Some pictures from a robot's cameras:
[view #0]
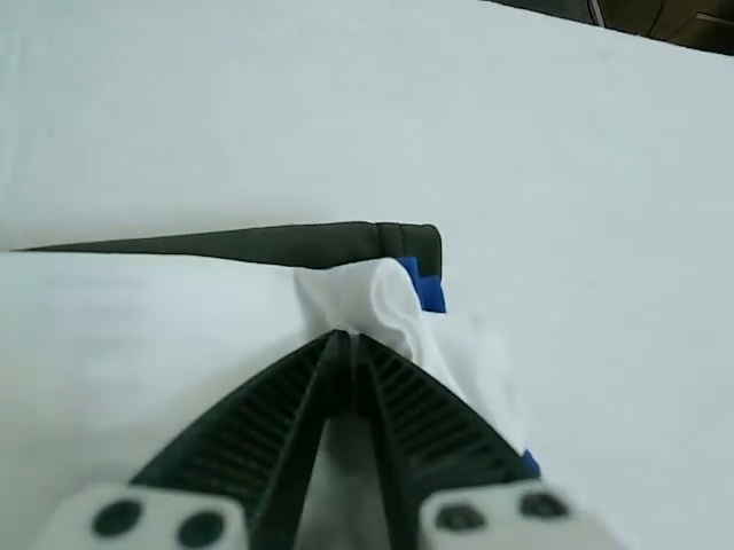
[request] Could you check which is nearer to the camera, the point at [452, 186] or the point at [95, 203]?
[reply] Of the point at [452, 186] and the point at [95, 203], the lower depth value goes to the point at [95, 203].
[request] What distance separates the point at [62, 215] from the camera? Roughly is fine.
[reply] The camera depth at the point at [62, 215] is 16 cm.
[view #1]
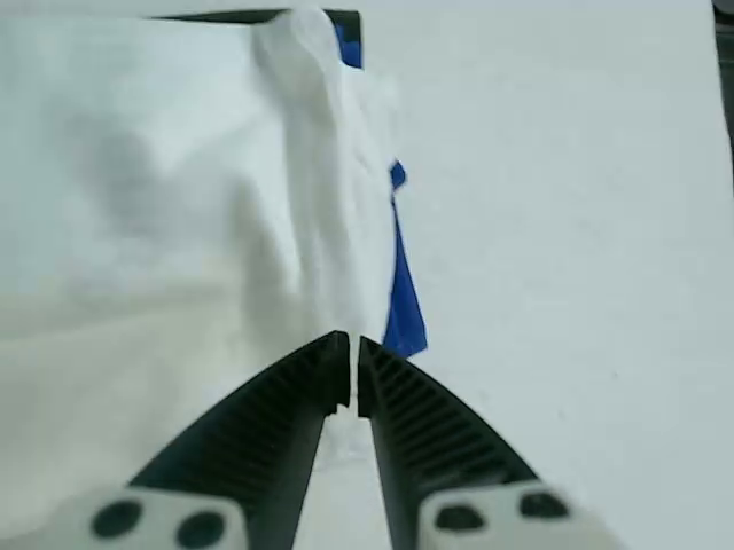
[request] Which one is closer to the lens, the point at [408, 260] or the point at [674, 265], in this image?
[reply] From the camera's viewpoint, the closer of the point at [408, 260] and the point at [674, 265] is the point at [408, 260].
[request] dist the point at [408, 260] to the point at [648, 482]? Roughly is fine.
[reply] Between the point at [408, 260] and the point at [648, 482], the distance is 19 cm.
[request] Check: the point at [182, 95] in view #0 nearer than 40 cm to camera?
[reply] Yes.
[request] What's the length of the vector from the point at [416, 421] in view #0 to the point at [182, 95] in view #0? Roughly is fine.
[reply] The real-world distance between the point at [416, 421] in view #0 and the point at [182, 95] in view #0 is approximately 15 cm.
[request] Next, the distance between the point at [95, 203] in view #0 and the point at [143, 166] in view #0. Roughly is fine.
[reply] In the real scene, the point at [95, 203] in view #0 and the point at [143, 166] in view #0 are separated by 2 cm, point to point.
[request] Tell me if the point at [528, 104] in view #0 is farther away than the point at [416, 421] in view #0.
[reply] Yes.
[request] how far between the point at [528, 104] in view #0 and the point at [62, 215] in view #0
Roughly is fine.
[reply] The actual distance between the point at [528, 104] in view #0 and the point at [62, 215] in view #0 is close to 20 cm.
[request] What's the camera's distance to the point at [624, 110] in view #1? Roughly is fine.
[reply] By my estimate, the point at [624, 110] in view #1 is 30 cm from the camera.
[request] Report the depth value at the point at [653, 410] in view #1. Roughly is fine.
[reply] The point at [653, 410] in view #1 appears at a camera distance of 29 cm.
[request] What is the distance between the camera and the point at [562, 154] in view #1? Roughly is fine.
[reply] The point at [562, 154] in view #1 appears at a camera distance of 29 cm.
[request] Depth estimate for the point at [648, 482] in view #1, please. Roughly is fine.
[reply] The camera depth at the point at [648, 482] in view #1 is 29 cm.
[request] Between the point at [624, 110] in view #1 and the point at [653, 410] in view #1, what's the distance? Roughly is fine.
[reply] Taking depth into account, the point at [624, 110] in view #1 and the point at [653, 410] in view #1 are 17 cm apart.
